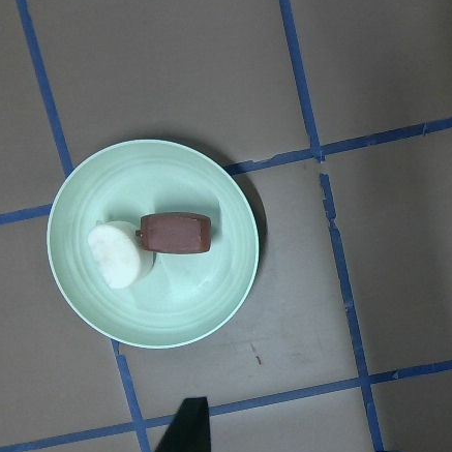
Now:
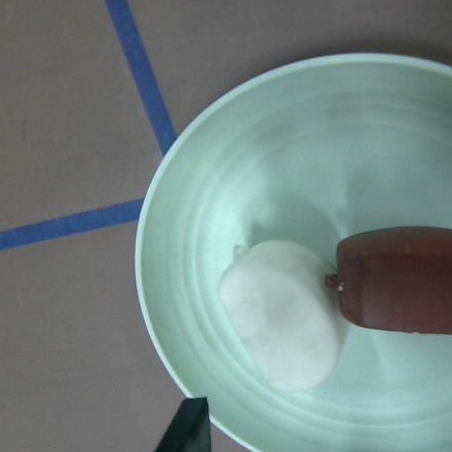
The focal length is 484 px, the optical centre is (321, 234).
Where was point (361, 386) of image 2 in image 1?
[162, 301]
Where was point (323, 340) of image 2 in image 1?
[133, 260]
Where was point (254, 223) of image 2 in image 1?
[109, 213]
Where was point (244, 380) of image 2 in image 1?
[99, 298]
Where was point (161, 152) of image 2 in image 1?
[66, 180]
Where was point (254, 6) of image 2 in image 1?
[114, 119]
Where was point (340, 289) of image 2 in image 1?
[141, 235]
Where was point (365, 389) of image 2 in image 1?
[164, 303]
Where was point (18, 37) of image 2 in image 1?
[1, 124]
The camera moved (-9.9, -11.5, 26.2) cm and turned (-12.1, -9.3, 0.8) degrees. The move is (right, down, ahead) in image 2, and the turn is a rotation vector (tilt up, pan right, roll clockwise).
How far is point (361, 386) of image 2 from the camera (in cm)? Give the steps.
In image 1: (162, 301)
Lens distortion: small
With the camera's turn undone = (162, 301) rotated by (12.1, 9.3, -0.8) degrees = (247, 199)
Disparity in y = 199 - 386 = -187 px
Pixels from centre = 199 - 234 = -35 px
Depth = (focal length * move down - pixels from centre * move ahead) / disparity = (484 * (-11.5) - (-35) * 26.2) / (-187) = (-5566 - (-917)) / (-187) = -4649 / (-187) = 24.9 cm
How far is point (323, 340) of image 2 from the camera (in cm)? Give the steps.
In image 1: (133, 260)
Lens distortion: small
With the camera's turn undone = (133, 260) rotated by (12.1, 9.3, -0.8) degrees = (217, 160)
Disparity in y = 160 - 340 = -180 px
Pixels from centre = 160 - 234 = -74 px
Depth = (focal length * move down - pixels from centre * move ahead) / disparity = (484 * (-11.5) - (-74) * 26.2) / (-180) = (-5566 - (-1938.8)) / (-180) = -3627.2 / (-180) = 20.2 cm
